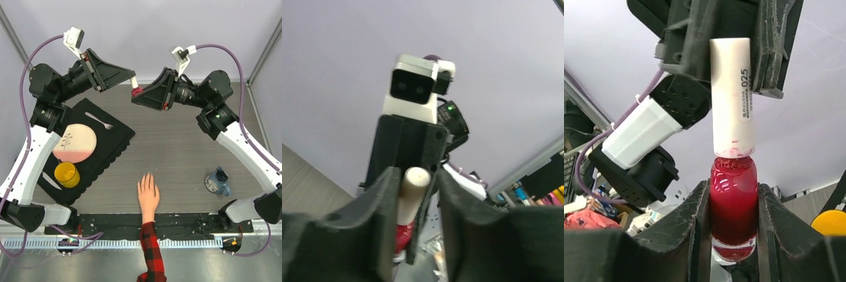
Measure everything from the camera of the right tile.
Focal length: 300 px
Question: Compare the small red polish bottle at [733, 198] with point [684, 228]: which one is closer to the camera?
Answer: Point [684, 228]

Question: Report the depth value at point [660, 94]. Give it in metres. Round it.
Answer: 0.33 m

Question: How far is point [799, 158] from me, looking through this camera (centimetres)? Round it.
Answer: 82 cm

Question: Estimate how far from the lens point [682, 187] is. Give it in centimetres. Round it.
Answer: 55 cm

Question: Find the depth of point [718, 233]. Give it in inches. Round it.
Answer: 5 in

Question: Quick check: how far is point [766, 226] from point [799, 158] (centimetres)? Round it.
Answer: 76 cm

